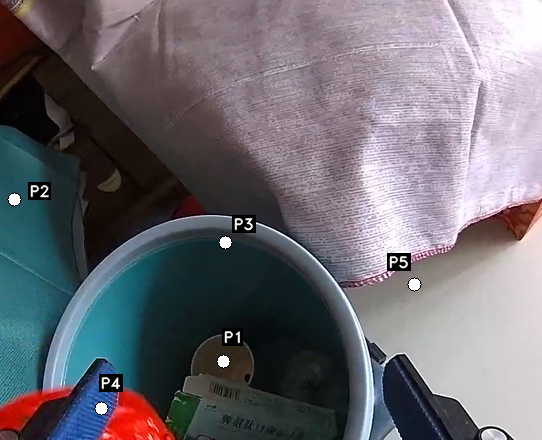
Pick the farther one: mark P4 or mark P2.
mark P2
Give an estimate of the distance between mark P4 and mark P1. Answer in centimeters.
29.4
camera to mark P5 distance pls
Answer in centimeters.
62.1
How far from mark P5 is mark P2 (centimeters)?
63.1
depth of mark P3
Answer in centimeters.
25.6
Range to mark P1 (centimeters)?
37.2
